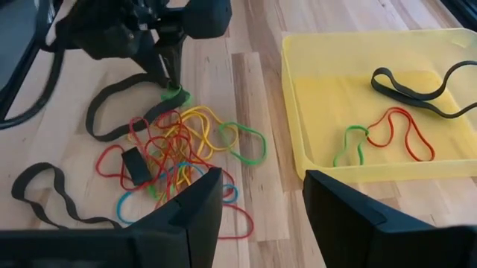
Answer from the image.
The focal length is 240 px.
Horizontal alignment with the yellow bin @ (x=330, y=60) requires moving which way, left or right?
Right, I think.

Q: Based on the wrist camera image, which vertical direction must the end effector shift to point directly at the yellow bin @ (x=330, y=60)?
Up, toward the yellow bin @ (x=330, y=60).

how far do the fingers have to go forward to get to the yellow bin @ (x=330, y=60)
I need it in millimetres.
The yellow bin @ (x=330, y=60): 257 mm.

